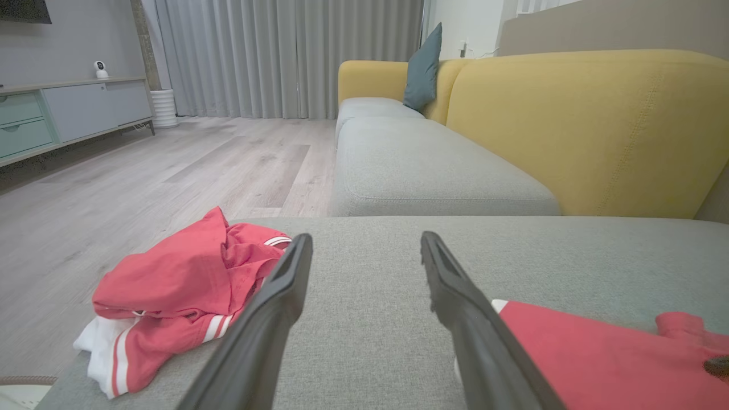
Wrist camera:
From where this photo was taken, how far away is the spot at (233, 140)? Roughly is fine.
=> Its depth is about 247 cm.
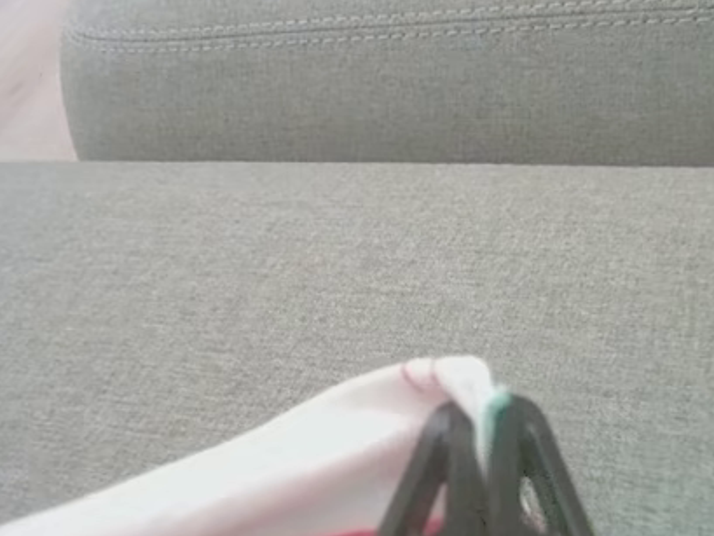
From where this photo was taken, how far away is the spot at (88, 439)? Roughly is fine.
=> Its depth is about 21 cm.
